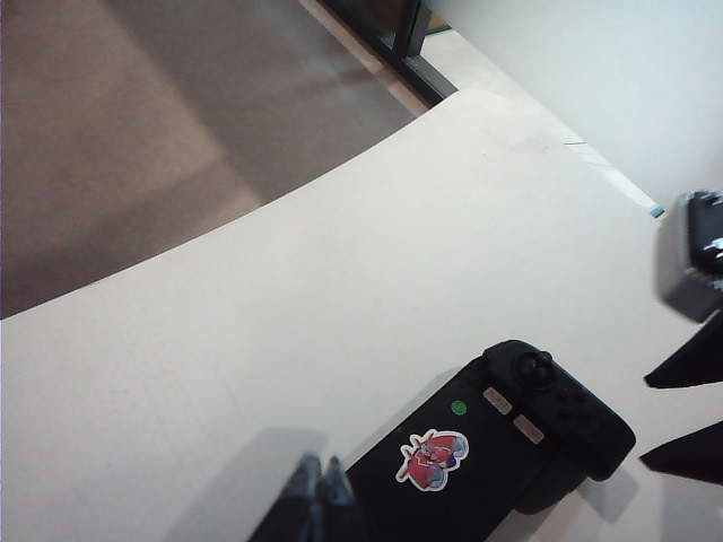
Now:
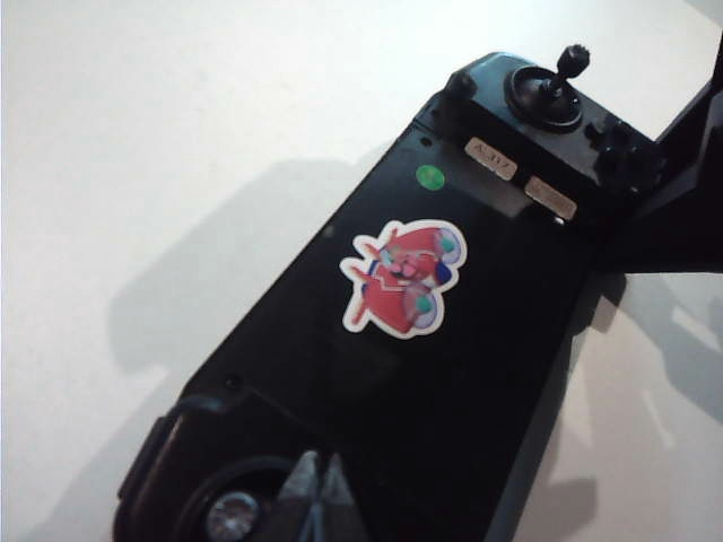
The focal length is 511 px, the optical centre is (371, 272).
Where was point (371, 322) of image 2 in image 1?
[408, 479]
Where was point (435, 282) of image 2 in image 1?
[446, 465]
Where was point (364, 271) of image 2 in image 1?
[411, 453]
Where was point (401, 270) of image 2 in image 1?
[430, 456]
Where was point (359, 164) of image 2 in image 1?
[432, 383]
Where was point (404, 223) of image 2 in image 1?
[438, 431]
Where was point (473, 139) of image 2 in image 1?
[490, 388]
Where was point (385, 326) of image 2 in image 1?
[415, 483]
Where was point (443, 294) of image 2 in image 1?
[449, 472]
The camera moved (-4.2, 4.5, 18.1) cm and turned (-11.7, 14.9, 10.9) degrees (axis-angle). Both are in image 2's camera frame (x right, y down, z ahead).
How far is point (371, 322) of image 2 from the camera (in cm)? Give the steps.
In image 1: (408, 479)
Lens distortion: small
With the camera's turn undone = (408, 479) rotated by (11.7, -14.9, -10.9) degrees = (303, 369)
Disparity in x = 303 - 371 = -68 px
Pixels from centre = 303 - 371 = -68 px
Depth = (focal length · move right - pixels from centre · move ahead) / disparity = (511 · (-4.2) - (-68) · 18.1) / (-68) = (-2146.2 - (-1230.8)) / (-68) = -915.4 / (-68) = 13.5 cm
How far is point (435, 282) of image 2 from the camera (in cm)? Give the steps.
In image 1: (446, 465)
Lens distortion: small
With the camera's turn undone = (446, 465) rotated by (11.7, -14.9, -10.9) degrees = (336, 347)
Disparity in x = 336 - 435 = -99 px
Pixels from centre = 336 - 371 = -35 px
Depth = (focal length · move right - pixels from centre · move ahead) / disparity = (511 · (-4.2) - (-35) · 18.1) / (-99) = (-2146.2 - (-633.5)) / (-99) = -1512.7 / (-99) = 15.3 cm
